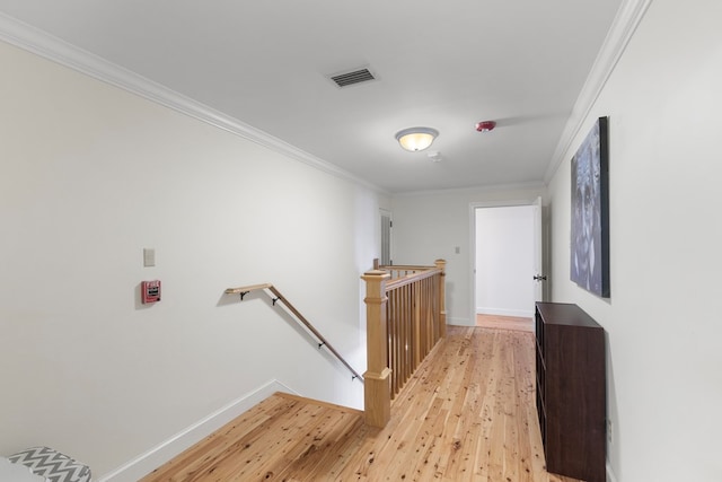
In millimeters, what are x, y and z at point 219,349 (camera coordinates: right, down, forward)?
(-1058, 809, 2441)

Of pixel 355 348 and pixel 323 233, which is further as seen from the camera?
pixel 355 348

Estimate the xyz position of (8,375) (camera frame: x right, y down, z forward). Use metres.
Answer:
(-1.55, 0.59, 1.44)

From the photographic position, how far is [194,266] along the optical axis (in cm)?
227

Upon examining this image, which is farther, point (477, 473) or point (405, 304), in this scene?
point (405, 304)

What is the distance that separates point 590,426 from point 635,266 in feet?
3.27

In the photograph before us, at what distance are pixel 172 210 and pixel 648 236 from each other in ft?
8.24

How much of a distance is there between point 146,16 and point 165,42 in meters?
0.18

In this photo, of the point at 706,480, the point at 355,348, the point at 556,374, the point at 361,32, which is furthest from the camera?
the point at 355,348

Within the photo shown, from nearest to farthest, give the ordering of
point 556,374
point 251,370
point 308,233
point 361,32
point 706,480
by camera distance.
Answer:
point 706,480, point 361,32, point 556,374, point 251,370, point 308,233

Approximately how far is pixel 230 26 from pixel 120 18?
46cm

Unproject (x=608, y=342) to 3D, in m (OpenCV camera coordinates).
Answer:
(1.32, 0.54, 1.74)

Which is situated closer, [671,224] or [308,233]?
[671,224]

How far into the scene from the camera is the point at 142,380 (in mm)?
1935

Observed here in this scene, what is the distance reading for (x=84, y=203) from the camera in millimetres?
1696

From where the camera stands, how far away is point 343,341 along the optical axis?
14.1ft

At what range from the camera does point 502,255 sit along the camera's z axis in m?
6.48

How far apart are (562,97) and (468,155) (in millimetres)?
1357

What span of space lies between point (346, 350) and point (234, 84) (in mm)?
3462

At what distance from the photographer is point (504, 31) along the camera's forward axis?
59.7 inches

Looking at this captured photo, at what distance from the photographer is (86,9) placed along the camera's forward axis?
1.38m

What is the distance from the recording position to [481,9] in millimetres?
1378

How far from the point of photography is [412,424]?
7.76 feet
